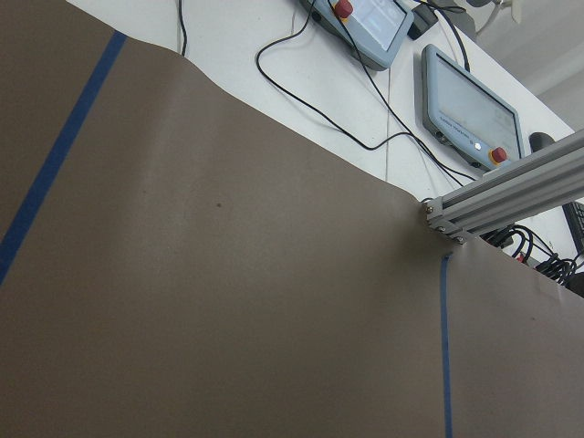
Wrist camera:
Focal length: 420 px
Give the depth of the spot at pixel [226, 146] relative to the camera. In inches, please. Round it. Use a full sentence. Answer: From the viewpoint of this photo, the spot at pixel [226, 146] is 15 inches away.
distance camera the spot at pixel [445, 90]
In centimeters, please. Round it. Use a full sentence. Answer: Seen from the camera, the spot at pixel [445, 90] lies at a depth of 83 centimeters.
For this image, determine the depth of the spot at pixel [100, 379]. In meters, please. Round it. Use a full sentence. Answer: In camera coordinates, the spot at pixel [100, 379] has a depth of 0.26 meters.
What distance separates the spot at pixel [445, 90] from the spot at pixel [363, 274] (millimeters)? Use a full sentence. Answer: The distance of the spot at pixel [445, 90] from the spot at pixel [363, 274] is about 564 millimeters.
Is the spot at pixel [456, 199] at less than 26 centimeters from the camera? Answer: No
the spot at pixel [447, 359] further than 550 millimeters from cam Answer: No
